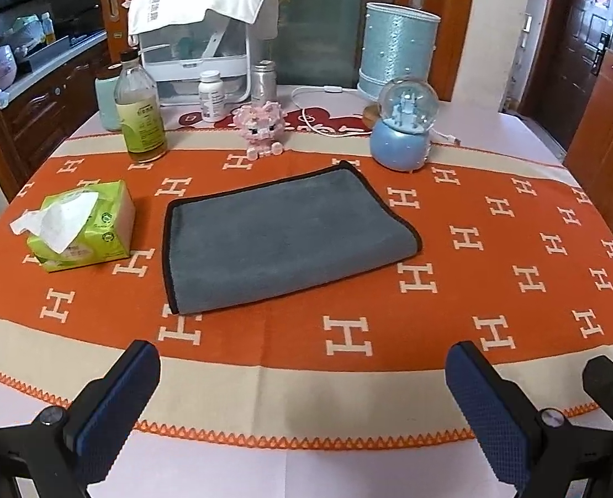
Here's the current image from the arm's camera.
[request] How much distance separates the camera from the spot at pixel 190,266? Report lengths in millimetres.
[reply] Approximately 367 mm.
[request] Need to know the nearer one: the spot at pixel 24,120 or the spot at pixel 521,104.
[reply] The spot at pixel 24,120.
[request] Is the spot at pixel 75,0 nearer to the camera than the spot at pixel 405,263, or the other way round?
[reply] The spot at pixel 405,263.
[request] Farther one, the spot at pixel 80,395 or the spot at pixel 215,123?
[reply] The spot at pixel 215,123.
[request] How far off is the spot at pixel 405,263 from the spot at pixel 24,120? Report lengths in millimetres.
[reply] Approximately 1651 mm.
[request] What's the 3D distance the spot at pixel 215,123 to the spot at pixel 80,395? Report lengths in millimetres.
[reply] Approximately 640 mm.
